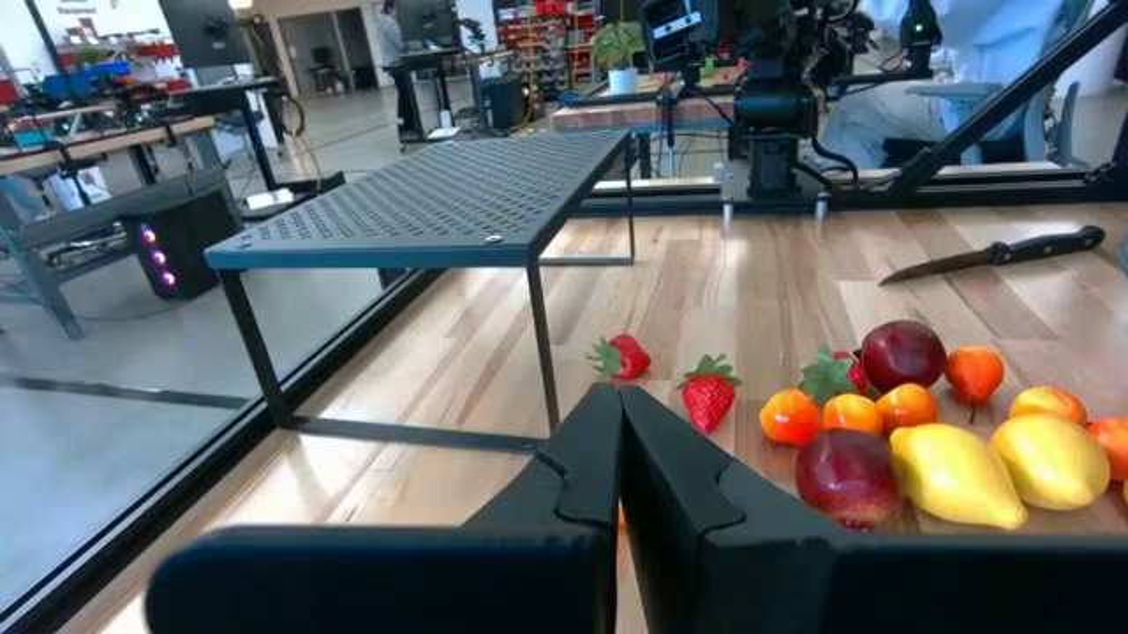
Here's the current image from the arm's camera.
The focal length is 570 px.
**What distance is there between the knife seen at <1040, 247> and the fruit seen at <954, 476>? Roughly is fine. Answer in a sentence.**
The segment joining the knife seen at <1040, 247> and the fruit seen at <954, 476> has a length of 41cm.

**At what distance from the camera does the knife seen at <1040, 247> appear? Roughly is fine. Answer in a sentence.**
The camera sees the knife seen at <1040, 247> at a depth of 54cm.

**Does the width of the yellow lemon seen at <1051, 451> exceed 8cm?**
nope

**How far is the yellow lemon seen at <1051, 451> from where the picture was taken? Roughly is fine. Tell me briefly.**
The depth of the yellow lemon seen at <1051, 451> is 27cm.

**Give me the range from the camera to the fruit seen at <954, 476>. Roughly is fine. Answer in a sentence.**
Relative to the camera, the fruit seen at <954, 476> sits at a depth of 27cm.

